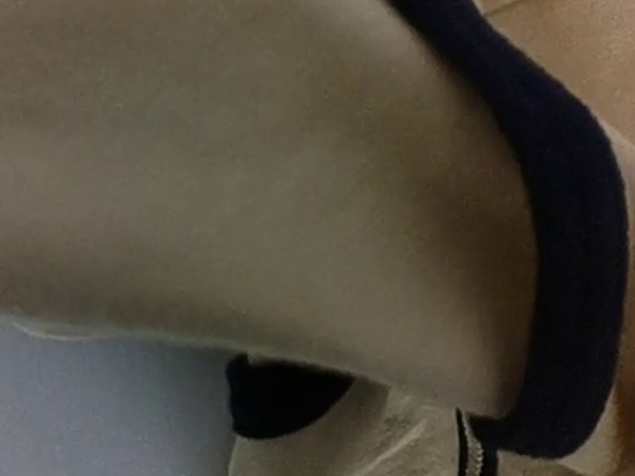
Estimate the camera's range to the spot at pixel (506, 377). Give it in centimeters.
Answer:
6.5 cm.
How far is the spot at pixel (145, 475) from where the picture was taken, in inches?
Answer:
That's 3.4 in.
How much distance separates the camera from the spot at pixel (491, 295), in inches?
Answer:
2.5 in or so.
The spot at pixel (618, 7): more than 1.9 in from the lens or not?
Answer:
yep
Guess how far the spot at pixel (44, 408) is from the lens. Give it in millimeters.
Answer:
It's roughly 80 mm from the lens.
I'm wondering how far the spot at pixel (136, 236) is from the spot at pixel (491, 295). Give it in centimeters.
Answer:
I get 3.9 cm.
